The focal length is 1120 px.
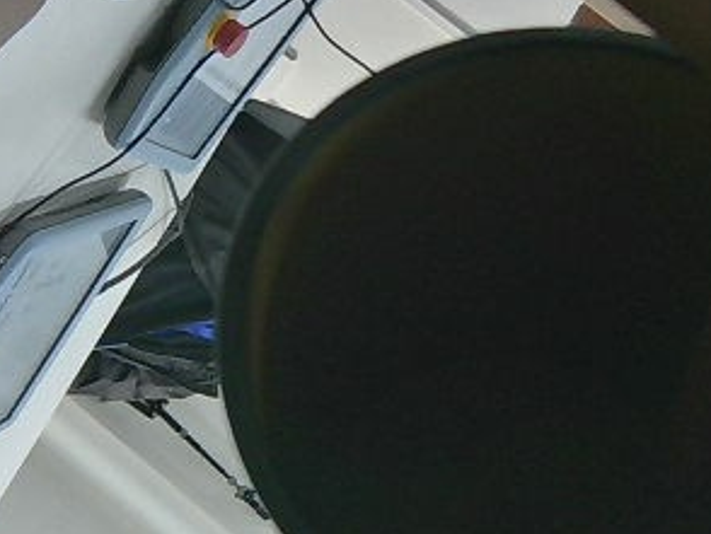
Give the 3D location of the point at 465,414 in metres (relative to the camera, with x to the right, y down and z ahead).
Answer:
(0.016, 0.022, 0.168)

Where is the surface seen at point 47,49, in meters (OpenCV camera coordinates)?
(-0.202, -0.143, 0.740)

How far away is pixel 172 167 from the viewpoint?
40.75 inches

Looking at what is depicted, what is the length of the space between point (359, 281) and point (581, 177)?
3.0 centimetres

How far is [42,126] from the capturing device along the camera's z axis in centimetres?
82.2

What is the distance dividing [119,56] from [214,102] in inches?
6.70

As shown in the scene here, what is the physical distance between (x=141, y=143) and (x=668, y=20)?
2.701ft

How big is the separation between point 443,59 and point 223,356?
0.133 feet

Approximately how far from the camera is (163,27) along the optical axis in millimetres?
873

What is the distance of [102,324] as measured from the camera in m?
1.358

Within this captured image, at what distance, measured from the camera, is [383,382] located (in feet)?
0.533

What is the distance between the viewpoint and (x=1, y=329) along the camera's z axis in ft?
3.158

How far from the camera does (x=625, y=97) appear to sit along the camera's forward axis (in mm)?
128

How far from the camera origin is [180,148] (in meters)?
1.011

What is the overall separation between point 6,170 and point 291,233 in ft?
2.444

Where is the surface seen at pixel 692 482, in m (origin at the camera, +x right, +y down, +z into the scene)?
(0.047, 0.030, 0.156)

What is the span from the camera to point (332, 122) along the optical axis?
115 millimetres

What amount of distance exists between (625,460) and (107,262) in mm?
956
